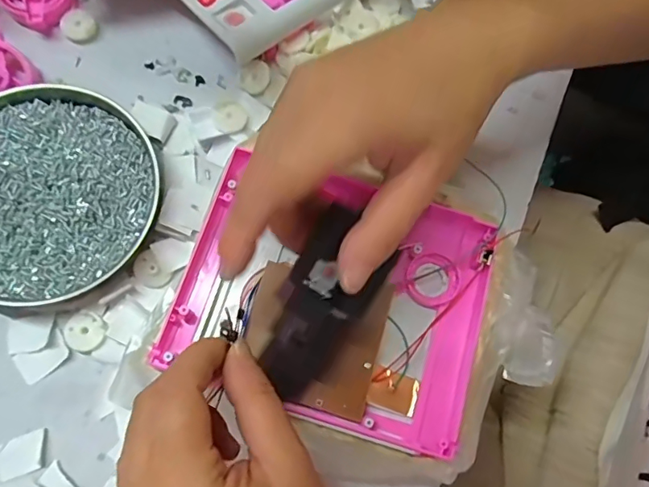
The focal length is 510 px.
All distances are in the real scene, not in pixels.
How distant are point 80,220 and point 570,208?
39.3 centimetres

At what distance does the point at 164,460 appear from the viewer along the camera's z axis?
0.178 m

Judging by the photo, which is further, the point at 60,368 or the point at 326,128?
the point at 60,368

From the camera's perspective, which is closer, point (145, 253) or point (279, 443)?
point (279, 443)

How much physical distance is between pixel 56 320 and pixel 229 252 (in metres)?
0.171

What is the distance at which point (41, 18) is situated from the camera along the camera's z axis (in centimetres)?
34.3

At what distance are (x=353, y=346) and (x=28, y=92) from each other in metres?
0.256

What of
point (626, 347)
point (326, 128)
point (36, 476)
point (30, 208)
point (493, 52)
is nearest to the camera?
point (326, 128)

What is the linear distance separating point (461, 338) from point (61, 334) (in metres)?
0.234

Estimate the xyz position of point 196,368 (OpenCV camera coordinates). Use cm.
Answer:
(-5.2, 5.0, 20.3)

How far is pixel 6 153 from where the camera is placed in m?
0.307

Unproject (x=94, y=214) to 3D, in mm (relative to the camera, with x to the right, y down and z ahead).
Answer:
(-140, -17, 309)

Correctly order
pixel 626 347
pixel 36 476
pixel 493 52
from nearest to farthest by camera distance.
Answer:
pixel 493 52
pixel 36 476
pixel 626 347

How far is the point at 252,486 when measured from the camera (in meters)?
0.189

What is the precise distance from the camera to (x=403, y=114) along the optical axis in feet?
0.612

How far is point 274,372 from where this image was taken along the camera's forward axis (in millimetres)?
260

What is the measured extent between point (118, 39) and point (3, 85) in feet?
0.272

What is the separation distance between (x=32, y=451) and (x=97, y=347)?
6.4 centimetres

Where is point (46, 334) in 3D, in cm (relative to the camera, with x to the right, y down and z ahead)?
(-16.5, 5.4, 30.0)

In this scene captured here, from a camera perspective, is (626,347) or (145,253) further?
(626,347)

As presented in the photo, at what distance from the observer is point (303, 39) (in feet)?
1.162

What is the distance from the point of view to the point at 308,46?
0.353 meters

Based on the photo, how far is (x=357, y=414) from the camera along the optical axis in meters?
0.264
